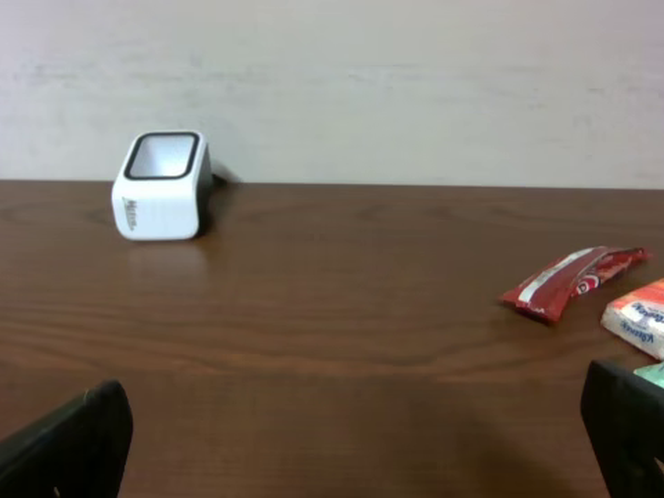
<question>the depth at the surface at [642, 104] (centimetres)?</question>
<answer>Roughly 52.7cm from the viewpoint.</answer>
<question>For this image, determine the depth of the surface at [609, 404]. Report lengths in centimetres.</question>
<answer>That's 8.4cm.</answer>
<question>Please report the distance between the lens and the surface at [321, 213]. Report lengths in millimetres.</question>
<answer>Approximately 544mm.</answer>
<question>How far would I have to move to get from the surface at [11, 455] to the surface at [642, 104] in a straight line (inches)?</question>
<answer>Around 25.9in.</answer>
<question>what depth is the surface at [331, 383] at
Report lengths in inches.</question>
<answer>The camera is 12.5in from the surface at [331, 383].</answer>
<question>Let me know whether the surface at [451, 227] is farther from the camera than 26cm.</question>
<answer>yes</answer>
